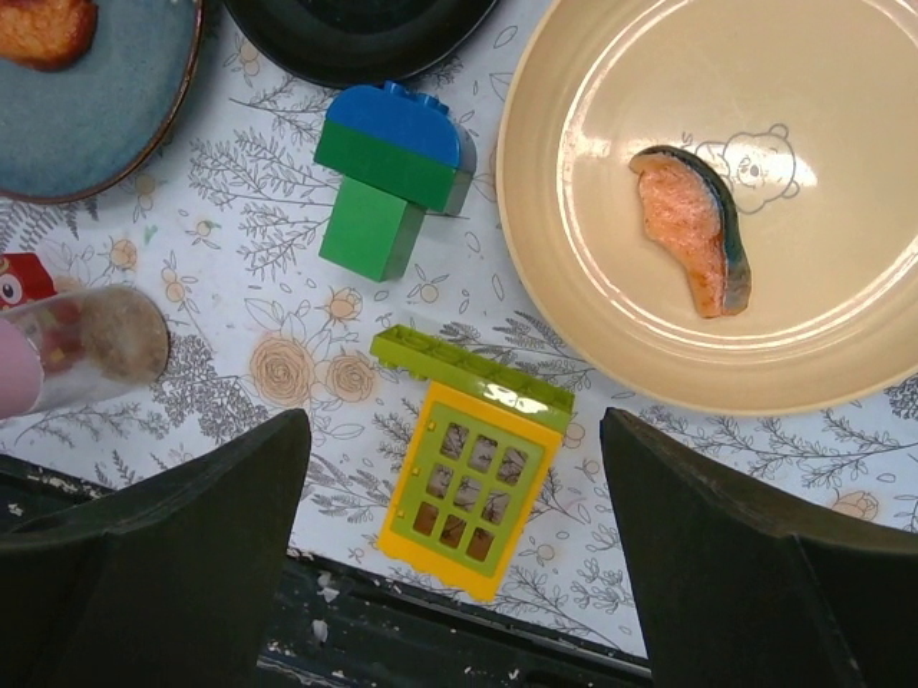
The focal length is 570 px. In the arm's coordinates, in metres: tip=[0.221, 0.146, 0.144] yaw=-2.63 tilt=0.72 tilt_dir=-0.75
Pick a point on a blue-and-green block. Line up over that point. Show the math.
Blue-and-green block: pixel (375, 225)
Spot straight below the gripper: (528, 339)
Error right in the picture: about -0.064 m
Error up in the picture: about 0.054 m
Picture right, in the arm's axes = (cos(yaw), sin(yaw)) = (cos(-2.63), sin(-2.63)) = (-0.872, -0.490)
Picture up, in the arm's axes = (-sin(yaw), cos(yaw)) = (0.490, -0.872)
Move = error right * picture right + error up * picture up = -0.064 * (-0.872, -0.490) + 0.054 * (0.490, -0.872) = (0.082, -0.016) m
Goal = tip + move = (0.221, 0.146) + (0.082, -0.016) = (0.303, 0.130) m
Distance to move = sqrt(0.082^2 + (-0.016)^2) = 0.084 m
Already lined up (within 0.02 m)? 0.084 >= 0.02, so no
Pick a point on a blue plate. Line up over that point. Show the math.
Blue plate: pixel (81, 125)
Spot straight below the gripper: (528, 339)
Error right in the picture: about -0.237 m
Error up in the picture: about 0.108 m
Picture right, in the arm's axes = (cos(yaw), sin(yaw)) = (cos(-2.63), sin(-2.63)) = (-0.872, -0.490)
Picture up, in the arm's axes = (-sin(yaw), cos(yaw)) = (0.490, -0.872)
Move = error right * picture right + error up * picture up = -0.237 * (-0.872, -0.490) + 0.108 * (0.490, -0.872) = (0.260, 0.022) m
Goal = tip + move = (0.221, 0.146) + (0.260, 0.022) = (0.481, 0.168) m
Distance to move = sqrt(0.260^2 + 0.022^2) = 0.261 m
Already lined up (within 0.02 m)? 0.261 >= 0.02, so no
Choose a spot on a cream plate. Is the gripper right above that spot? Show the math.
Cream plate: pixel (792, 93)
Spot straight below the gripper: (528, 339)
Error right in the picture: about 0.104 m
Error up in the picture: about 0.106 m
Picture right, in the arm's axes = (cos(yaw), sin(yaw)) = (cos(-2.63), sin(-2.63)) = (-0.872, -0.490)
Picture up, in the arm's axes = (-sin(yaw), cos(yaw)) = (0.490, -0.872)
Move = error right * picture right + error up * picture up = 0.104 * (-0.872, -0.490) + 0.106 * (0.490, -0.872) = (-0.039, -0.143) m
Goal = tip + move = (0.221, 0.146) + (-0.039, -0.143) = (0.182, 0.003) m
Distance to move = sqrt((-0.039)^2 + (-0.143)^2) = 0.148 m
Lined up (within 0.02 m)? 0.148 >= 0.02, so no
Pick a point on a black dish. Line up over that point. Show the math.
Black dish: pixel (339, 43)
Spot straight below the gripper: (528, 339)
Error right in the picture: about -0.087 m
Error up in the picture: about 0.136 m
Picture right, in the arm's axes = (cos(yaw), sin(yaw)) = (cos(-2.63), sin(-2.63)) = (-0.872, -0.490)
Picture up, in the arm's axes = (-sin(yaw), cos(yaw)) = (0.490, -0.872)
Move = error right * picture right + error up * picture up = -0.087 * (-0.872, -0.490) + 0.136 * (0.490, -0.872) = (0.143, -0.076) m
Goal = tip + move = (0.221, 0.146) + (0.143, -0.076) = (0.364, 0.070) m
Distance to move = sqrt(0.143^2 + (-0.076)^2) = 0.162 m
Already lined up (within 0.02 m)? 0.162 >= 0.02, so no
